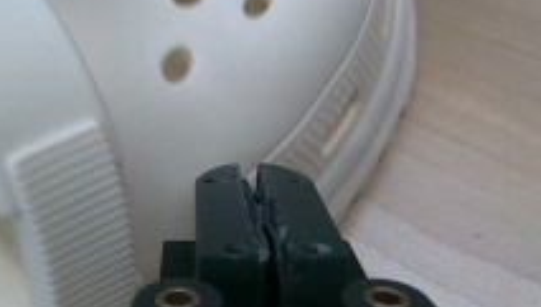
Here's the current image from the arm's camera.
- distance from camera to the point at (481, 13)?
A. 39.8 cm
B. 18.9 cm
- B. 18.9 cm
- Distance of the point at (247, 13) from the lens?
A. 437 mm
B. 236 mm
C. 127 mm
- C. 127 mm
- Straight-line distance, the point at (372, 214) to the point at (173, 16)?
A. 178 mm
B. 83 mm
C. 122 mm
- B. 83 mm
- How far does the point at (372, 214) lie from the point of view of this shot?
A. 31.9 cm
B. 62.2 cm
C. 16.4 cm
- C. 16.4 cm
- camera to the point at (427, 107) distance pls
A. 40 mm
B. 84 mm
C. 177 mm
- C. 177 mm
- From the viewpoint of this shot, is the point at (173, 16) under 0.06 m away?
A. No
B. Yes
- A. No
